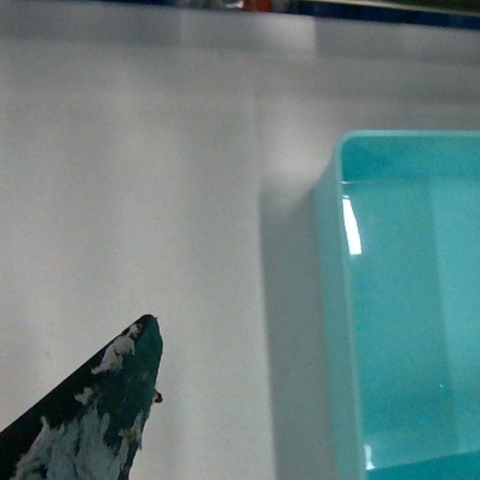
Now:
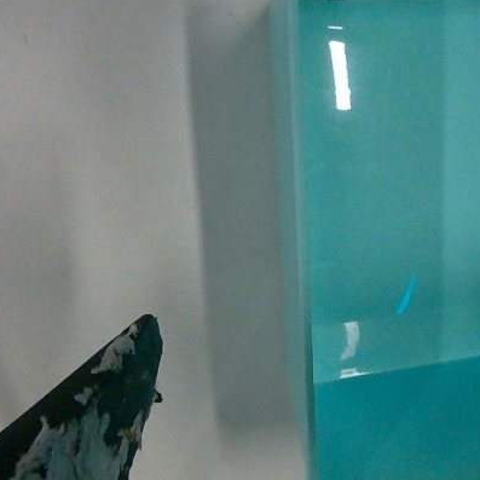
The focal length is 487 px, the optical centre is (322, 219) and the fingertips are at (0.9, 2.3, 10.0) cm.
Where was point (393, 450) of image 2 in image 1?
out of view
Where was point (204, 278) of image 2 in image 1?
[270, 384]
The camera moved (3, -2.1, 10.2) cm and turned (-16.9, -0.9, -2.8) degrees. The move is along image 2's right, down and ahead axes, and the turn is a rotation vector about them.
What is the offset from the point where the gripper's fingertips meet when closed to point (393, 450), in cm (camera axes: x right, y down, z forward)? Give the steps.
In image 1: out of view, so can't triangulate
Estimated depth ~ 22.9 cm
Right of the camera ~ 3.4 cm
Down from the camera ~ 11.0 cm
Offset = (right, down, depth) - fingertips = (3.4, 11.0, 22.9) - (0.9, 2.3, 10.0) = (2.5, 8.7, 12.9) cm
If I closed now, would that point be between the fingertips? no
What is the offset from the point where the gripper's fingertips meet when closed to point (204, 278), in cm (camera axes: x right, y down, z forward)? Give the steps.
In image 1: (270, 384)
Lens distortion: small
With the camera's turn undone = (270, 384) rotated by (16.9, 0.9, 2.8) degrees = (276, 232)
Disparity in x = 276 - 204 = 72 px
Pixels from centre = 276 - 322 = -46 px
Depth = (focal length * move right - pixels from centre * move ahead) / disparity = (487 * 3 - (-46) * 10.2) / 72 = (1461 - (-469.2)) / 72 = 1930.2 / 72 = 26.8 cm
Right of the camera = (x - centre x) * depth / focal length = (204 - 322) * 26.8 / 487 = -6.5 cm
Down from the camera = (y - centre y) * depth / focal length = (278 - 219) * 26.8 / 487 = 3.2 cm
Offset = (right, down, depth) - fingertips = (-6.5, 3.2, 26.8) - (0.9, 2.3, 10.0) = (-7.4, 0.9, 16.8) cm
If I closed now, would that point be between the fingertips? no
